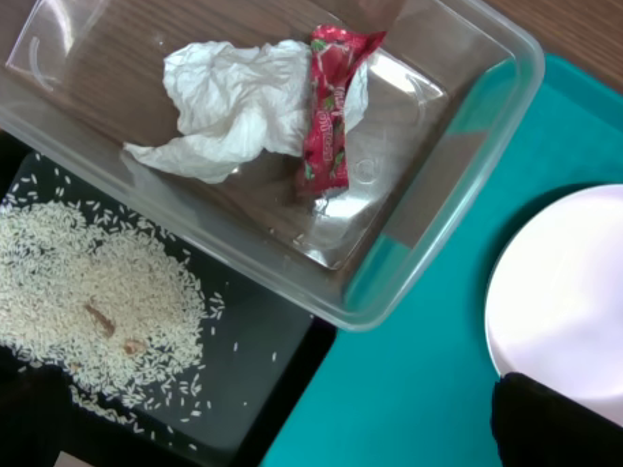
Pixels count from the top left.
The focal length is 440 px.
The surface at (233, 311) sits 337 millimeters from the camera.
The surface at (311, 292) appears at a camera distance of 258 millimeters.
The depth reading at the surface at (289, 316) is 342 millimeters.
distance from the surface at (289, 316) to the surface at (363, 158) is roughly 132 millimeters
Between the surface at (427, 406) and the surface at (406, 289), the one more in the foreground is the surface at (406, 289).
